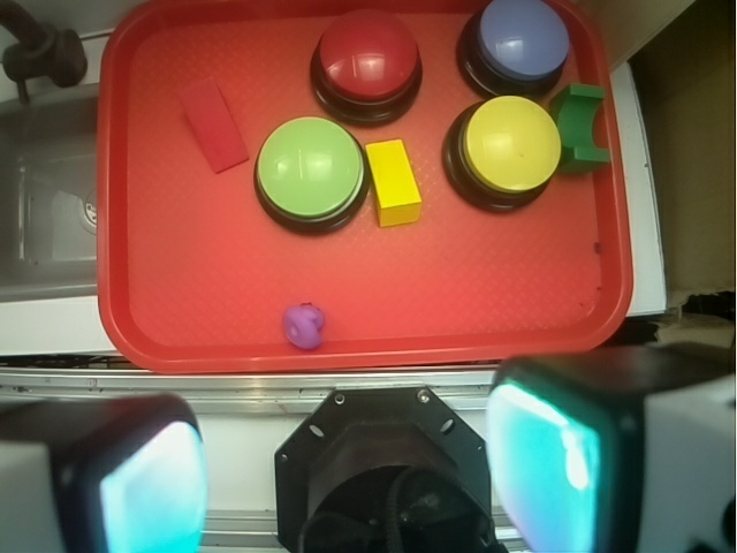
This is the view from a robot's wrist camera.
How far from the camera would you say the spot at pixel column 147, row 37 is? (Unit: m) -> about 0.297 meters
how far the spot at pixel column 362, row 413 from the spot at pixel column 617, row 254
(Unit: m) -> about 0.235 meters
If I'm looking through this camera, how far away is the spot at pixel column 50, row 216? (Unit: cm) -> about 28.7 centimeters
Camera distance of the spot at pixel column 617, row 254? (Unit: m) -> about 0.291 meters
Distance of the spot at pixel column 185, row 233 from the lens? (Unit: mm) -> about 290 millimeters
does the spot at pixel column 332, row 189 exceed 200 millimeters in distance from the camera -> yes
